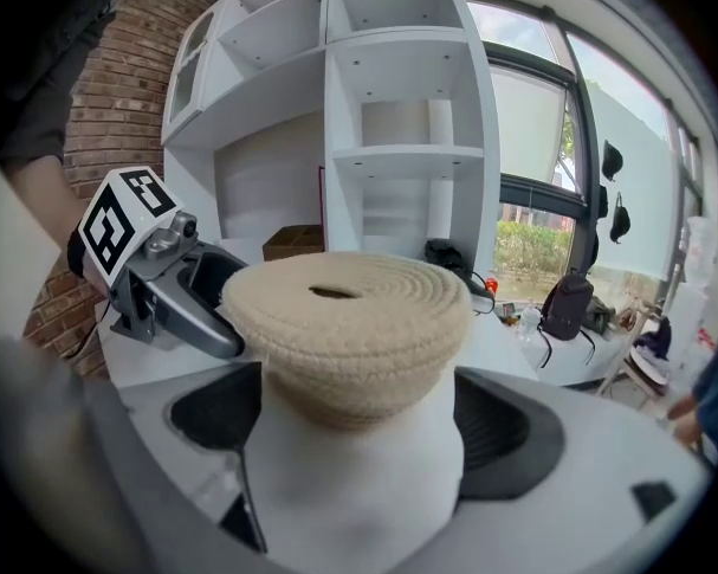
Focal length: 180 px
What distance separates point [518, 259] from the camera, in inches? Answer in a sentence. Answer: Looking through the camera, point [518, 259] is about 33.6 inches away.
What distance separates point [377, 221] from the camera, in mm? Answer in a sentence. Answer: In this image, the depth of point [377, 221] is roughly 615 millimeters.
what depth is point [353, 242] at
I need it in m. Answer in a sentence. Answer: The camera sees point [353, 242] at a depth of 0.439 meters.
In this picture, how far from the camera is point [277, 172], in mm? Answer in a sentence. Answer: Point [277, 172] lies at roughly 621 millimeters from the camera.
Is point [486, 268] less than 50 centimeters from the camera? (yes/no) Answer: yes
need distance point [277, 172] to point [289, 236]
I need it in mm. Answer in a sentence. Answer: From point [277, 172] to point [289, 236] it is 342 millimeters.
